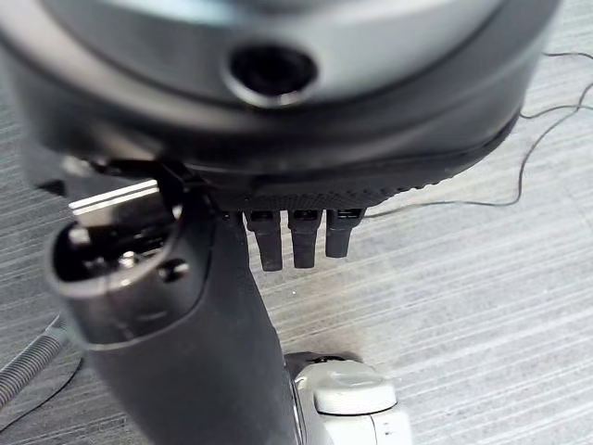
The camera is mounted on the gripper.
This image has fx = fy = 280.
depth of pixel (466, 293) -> ~57.5 centimeters.
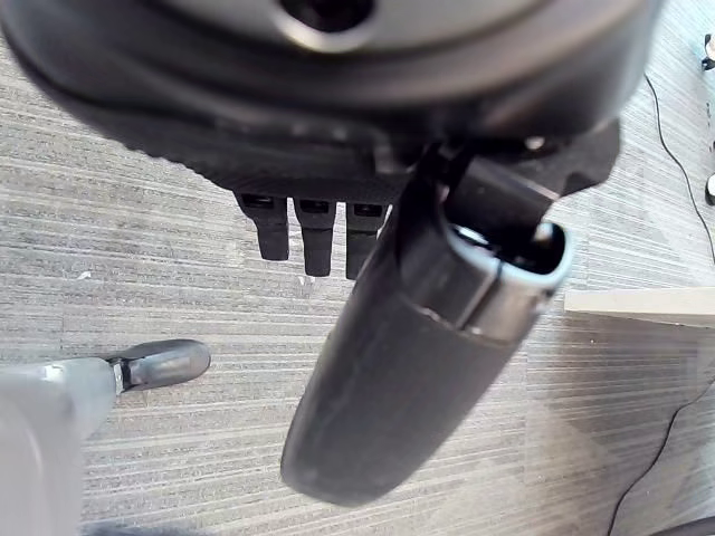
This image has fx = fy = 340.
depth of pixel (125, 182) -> ~54.0 centimeters.
